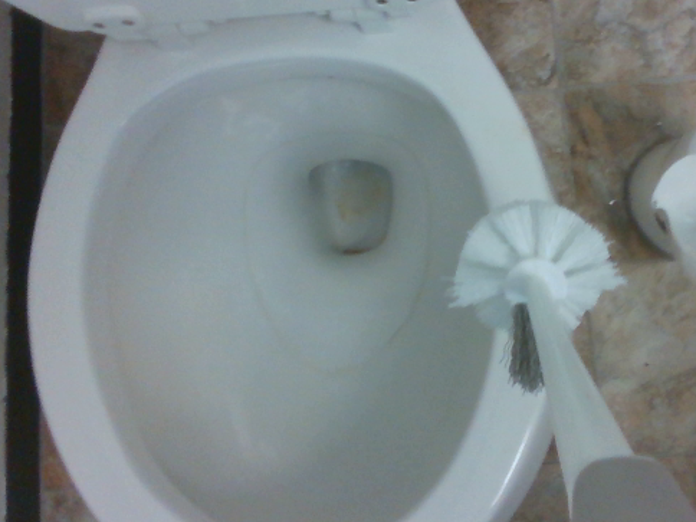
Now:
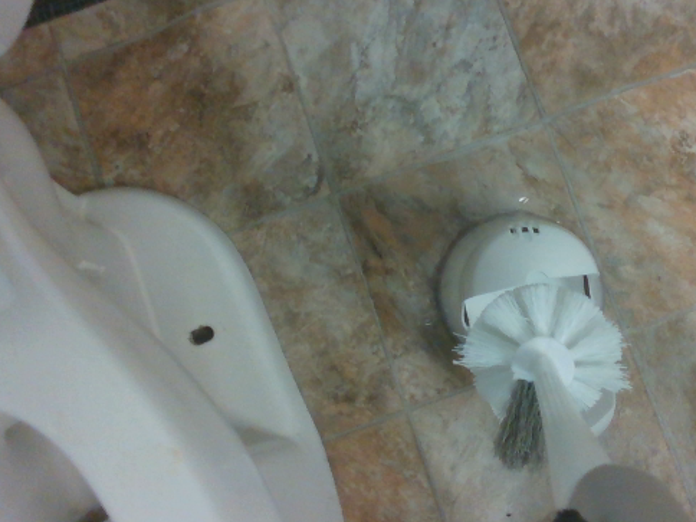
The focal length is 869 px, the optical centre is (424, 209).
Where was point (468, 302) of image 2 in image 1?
[674, 168]
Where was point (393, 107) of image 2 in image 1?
[624, 32]
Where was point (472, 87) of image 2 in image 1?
[693, 31]
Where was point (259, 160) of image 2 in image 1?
[509, 47]
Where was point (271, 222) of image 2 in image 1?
hidden
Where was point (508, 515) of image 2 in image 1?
[645, 364]
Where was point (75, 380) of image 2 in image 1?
[468, 71]
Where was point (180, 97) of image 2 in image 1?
out of view
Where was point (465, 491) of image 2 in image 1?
[613, 340]
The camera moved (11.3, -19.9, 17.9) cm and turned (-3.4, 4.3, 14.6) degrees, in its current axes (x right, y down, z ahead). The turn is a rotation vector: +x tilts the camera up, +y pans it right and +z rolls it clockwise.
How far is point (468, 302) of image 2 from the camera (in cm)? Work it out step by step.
In image 1: (674, 168)
Lens distortion: small
Corrected for the turn = (674, 168) rotated by (3.4, -4.3, -14.6) degrees = (582, 65)
Parallax in y = 65 - 302 = -237 px
Pixels from centre = 65 - 209 = -144 px
Depth = (focal length * move down - pixels from centre * move ahead) / parallax = (869 * (-19.9) - (-144) * 17.9) / (-237) = (-17293.1 - (-2577.6)) / (-237) = -14715.5 / (-237) = 62.1 cm
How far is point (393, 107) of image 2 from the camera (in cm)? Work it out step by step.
In image 1: (624, 32)
Lens distortion: small
Corrected for the turn = (624, 32) rotated by (3.4, -4.3, -14.6) degrees = (502, -56)
Parallax in y = -56 - 107 = -163 px
Pixels from centre = -56 - 209 = -265 px
Depth = (focal length * move down - pixels from centre * move ahead) / parallax = (869 * (-19.9) - (-265) * 17.9) / (-163) = (-17293.1 - (-4743.5)) / (-163) = -12549.6 / (-163) = 77.0 cm
